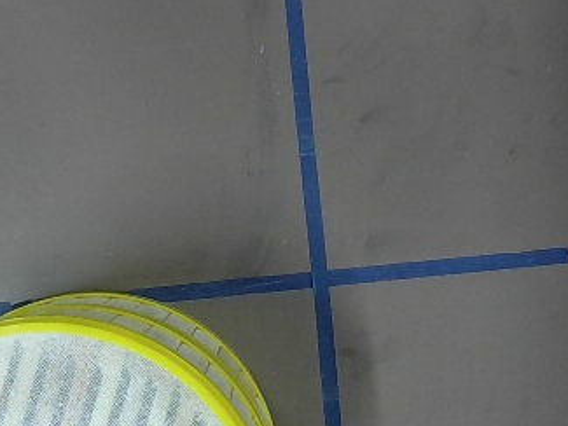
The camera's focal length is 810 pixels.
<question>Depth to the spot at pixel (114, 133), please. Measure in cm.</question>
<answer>Roughly 49.5 cm</answer>
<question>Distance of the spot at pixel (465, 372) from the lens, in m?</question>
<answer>Roughly 0.497 m</answer>
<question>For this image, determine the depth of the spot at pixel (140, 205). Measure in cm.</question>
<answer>Roughly 49.6 cm</answer>
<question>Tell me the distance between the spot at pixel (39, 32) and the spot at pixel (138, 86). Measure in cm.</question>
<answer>Roughly 6.9 cm</answer>
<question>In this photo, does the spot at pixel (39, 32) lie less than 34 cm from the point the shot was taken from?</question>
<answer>Nope</answer>
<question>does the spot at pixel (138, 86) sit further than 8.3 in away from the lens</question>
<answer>Yep</answer>
